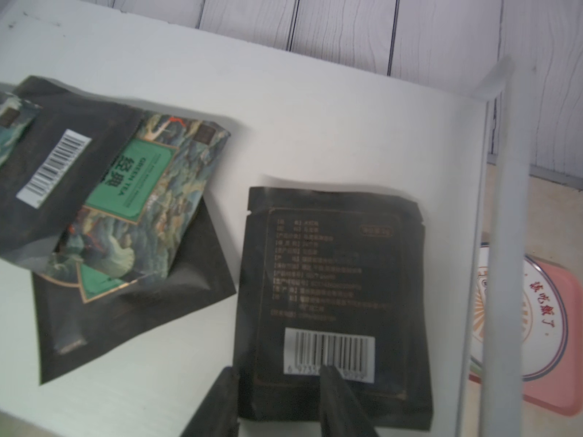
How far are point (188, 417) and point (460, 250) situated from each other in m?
0.13

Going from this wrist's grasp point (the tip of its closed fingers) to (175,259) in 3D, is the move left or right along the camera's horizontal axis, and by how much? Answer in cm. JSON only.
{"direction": "left", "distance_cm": 4.6}

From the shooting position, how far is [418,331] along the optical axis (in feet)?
0.32

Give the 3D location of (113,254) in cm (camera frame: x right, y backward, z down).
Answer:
(-7.4, -9.7, 1.4)

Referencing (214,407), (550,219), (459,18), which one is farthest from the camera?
(550,219)

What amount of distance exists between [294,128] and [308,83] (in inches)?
1.13

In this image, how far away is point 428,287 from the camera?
0.11 meters

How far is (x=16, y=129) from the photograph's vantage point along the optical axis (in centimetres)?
11.5

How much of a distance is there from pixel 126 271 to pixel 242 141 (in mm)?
77

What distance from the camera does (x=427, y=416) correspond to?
0.291ft

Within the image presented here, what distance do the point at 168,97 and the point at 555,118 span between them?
23.90 inches

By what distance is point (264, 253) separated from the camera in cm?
10.2

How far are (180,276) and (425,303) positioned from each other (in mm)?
103

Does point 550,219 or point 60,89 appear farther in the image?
point 550,219

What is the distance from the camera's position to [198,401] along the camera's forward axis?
3.51 inches

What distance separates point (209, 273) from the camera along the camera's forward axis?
0.334ft

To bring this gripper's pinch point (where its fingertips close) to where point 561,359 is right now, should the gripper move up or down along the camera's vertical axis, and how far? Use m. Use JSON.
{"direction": "down", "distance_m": 0.158}

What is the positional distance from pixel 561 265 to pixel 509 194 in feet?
1.78

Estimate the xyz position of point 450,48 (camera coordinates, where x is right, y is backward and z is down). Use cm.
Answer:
(24.3, -40.2, -24.1)

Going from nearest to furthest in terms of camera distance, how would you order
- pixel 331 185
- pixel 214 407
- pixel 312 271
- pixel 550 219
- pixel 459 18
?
1. pixel 214 407
2. pixel 312 271
3. pixel 331 185
4. pixel 459 18
5. pixel 550 219

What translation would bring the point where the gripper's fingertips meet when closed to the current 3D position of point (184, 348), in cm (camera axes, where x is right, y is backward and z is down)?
(-4.0, -0.3, -0.7)

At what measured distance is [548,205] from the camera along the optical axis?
1.609 feet

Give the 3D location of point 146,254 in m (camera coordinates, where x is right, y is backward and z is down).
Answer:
(-0.060, -0.097, 0.014)

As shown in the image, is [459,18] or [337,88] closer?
[337,88]

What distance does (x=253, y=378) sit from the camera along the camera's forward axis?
8.6 cm

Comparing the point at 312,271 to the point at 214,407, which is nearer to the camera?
the point at 214,407

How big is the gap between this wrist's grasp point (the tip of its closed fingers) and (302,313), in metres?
0.02
